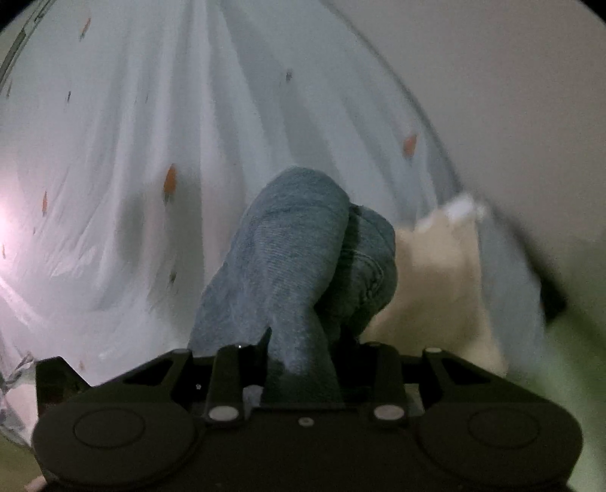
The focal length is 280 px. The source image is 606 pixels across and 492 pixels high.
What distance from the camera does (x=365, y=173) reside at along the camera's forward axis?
0.495m

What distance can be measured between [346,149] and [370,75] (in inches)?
6.23

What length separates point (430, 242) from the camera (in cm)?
35.7

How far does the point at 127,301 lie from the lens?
24.38 inches

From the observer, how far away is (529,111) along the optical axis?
18.7 centimetres

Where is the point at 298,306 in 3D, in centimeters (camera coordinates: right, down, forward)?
(-0.4, 1.7, 10.5)

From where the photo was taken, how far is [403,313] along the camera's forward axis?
1.062 ft

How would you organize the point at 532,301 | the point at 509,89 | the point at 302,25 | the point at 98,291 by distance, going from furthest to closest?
the point at 98,291 → the point at 302,25 → the point at 532,301 → the point at 509,89

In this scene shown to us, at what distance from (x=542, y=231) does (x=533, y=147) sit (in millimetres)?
132

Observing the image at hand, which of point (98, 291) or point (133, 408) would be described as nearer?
point (133, 408)

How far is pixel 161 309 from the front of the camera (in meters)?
0.618

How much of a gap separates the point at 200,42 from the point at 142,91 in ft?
0.535

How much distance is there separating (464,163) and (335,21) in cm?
36.6

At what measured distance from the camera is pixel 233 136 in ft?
1.583

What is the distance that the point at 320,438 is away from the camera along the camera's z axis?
4.8 centimetres

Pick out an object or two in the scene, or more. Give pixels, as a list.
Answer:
- jeans [292,257]

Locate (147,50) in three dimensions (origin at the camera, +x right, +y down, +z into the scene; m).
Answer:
(-0.354, -0.468, 0.416)

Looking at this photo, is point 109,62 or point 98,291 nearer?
point 109,62
